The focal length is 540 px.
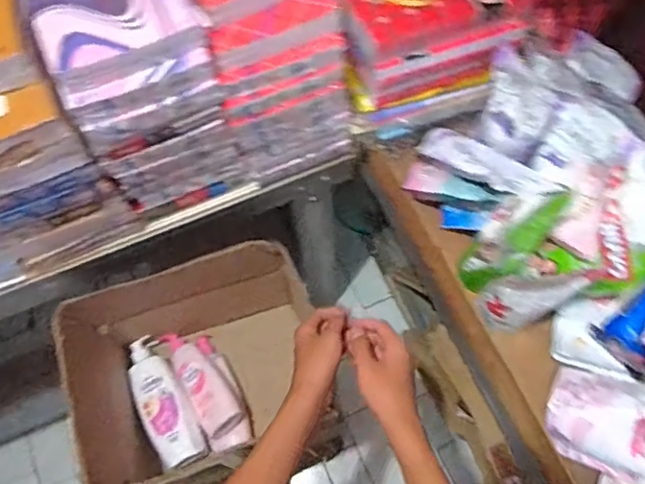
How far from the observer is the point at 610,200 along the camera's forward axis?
65.0 centimetres

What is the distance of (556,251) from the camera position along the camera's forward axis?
2.296 ft

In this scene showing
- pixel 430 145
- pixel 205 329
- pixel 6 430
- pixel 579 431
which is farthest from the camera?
pixel 6 430

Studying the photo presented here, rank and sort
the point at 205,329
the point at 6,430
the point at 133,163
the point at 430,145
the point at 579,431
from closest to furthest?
the point at 579,431 → the point at 133,163 → the point at 430,145 → the point at 205,329 → the point at 6,430

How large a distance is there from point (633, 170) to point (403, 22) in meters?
0.363

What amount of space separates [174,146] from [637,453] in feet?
2.275

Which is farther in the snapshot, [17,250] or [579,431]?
[17,250]

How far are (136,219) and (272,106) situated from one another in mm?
267

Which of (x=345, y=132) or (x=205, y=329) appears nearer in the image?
(x=345, y=132)

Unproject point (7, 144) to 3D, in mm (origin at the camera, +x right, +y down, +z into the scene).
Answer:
(-332, -102, 602)

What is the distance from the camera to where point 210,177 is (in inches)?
31.73

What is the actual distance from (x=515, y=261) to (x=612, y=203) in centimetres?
13.8

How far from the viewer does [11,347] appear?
146.2cm

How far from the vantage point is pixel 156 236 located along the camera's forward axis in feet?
2.834

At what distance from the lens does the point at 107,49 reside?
1.956ft

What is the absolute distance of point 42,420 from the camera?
58.00 inches

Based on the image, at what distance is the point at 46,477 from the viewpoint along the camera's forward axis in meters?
1.444

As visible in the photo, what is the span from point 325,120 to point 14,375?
119.2cm

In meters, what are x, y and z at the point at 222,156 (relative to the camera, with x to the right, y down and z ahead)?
(-0.139, -0.120, 0.775)

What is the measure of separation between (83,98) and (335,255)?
41.60 inches

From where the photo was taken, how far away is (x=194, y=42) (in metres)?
0.622

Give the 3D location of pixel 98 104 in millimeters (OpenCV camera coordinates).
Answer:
(-243, -149, 615)

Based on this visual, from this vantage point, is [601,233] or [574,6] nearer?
[601,233]
